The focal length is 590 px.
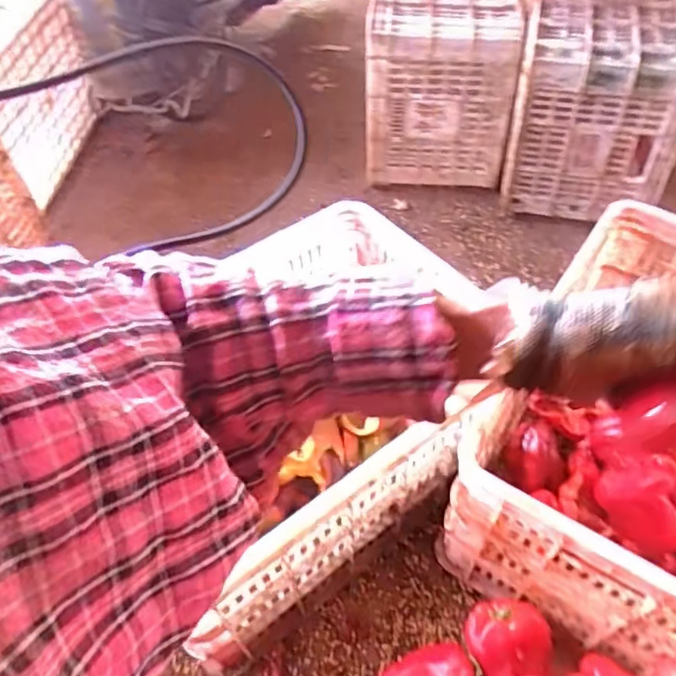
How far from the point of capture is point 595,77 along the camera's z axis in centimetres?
100.8

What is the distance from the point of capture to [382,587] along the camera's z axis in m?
0.807

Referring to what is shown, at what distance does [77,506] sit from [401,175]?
1277mm

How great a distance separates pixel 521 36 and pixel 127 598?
1168mm

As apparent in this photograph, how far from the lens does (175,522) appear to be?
248 millimetres

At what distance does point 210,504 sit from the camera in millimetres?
261

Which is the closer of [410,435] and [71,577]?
[71,577]

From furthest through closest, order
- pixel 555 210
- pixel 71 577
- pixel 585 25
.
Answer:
pixel 555 210, pixel 585 25, pixel 71 577

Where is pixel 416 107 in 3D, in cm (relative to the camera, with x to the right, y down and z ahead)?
(16.2, -46.4, 122.1)

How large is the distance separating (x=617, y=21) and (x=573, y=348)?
1.057 metres

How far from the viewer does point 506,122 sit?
1224 mm

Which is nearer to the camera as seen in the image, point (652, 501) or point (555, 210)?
point (652, 501)

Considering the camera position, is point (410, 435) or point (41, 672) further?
point (410, 435)

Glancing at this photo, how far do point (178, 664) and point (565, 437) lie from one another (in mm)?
636

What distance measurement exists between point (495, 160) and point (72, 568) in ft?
4.098

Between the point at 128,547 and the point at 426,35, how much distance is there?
3.630ft

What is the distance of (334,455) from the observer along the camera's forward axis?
772 millimetres

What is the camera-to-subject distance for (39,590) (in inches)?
7.84

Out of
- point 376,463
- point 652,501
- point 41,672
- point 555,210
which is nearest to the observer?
point 41,672

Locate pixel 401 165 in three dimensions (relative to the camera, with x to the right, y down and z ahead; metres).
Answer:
(0.148, -0.391, 1.377)

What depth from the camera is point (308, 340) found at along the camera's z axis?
0.327 metres

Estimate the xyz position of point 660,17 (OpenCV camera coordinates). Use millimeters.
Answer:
(586, -579, 1075)

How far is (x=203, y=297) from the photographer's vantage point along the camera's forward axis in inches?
13.09
